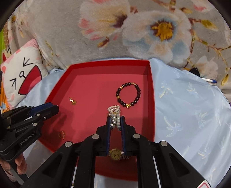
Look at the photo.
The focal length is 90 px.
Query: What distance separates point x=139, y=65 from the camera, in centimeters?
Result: 21.6 cm
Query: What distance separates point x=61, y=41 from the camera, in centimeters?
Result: 26.8 cm
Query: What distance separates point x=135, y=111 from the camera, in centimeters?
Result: 17.8 cm
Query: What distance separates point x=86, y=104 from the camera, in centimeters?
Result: 20.9 cm
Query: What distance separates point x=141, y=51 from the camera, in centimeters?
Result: 25.5 cm
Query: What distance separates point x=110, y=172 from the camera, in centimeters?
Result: 11.3 cm
